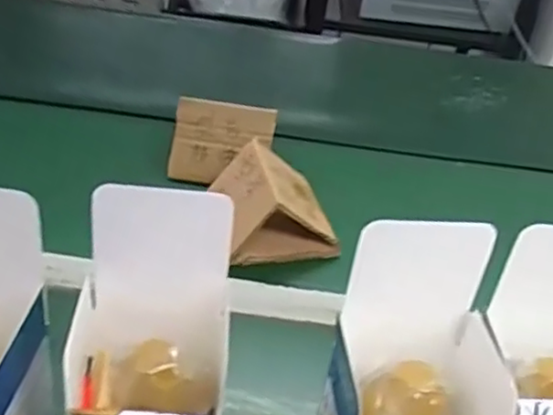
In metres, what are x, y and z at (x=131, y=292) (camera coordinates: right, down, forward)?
(-0.088, 0.052, 0.405)

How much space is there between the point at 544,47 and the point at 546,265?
1928mm

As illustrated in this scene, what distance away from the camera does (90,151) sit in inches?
43.96

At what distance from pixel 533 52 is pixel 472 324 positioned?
1949mm

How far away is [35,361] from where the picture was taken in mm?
389

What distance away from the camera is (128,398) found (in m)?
0.386

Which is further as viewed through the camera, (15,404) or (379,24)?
(379,24)

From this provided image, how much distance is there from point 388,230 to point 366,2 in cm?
197.5

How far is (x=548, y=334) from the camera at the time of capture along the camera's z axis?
0.433 m

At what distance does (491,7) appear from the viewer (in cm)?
213.8

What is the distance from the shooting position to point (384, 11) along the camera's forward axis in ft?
7.284

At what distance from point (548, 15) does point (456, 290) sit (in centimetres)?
194.6

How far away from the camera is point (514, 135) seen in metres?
0.879

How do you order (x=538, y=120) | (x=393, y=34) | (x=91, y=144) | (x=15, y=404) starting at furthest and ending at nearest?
(x=393, y=34) → (x=91, y=144) → (x=538, y=120) → (x=15, y=404)

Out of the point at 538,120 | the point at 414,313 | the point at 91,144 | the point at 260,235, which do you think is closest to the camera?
the point at 414,313

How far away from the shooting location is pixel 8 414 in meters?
0.363

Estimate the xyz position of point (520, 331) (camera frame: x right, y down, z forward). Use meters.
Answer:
(0.153, 0.078, 0.429)

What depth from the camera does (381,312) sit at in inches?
16.16

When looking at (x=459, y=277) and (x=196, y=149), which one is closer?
(x=459, y=277)

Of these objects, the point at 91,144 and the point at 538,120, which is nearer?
the point at 538,120

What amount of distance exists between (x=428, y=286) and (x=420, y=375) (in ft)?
0.177

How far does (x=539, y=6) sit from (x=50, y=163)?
64.59 inches

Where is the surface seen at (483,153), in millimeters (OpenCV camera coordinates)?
(262, -69, 864)
